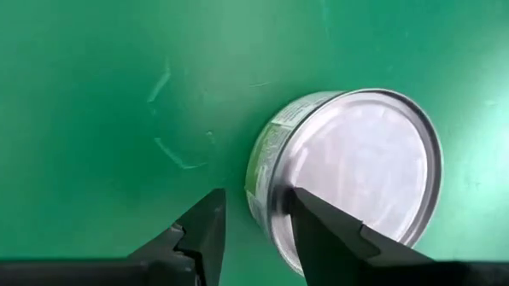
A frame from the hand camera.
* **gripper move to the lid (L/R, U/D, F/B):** 0.041 m to the right / 0.016 m up / 0.011 m forward
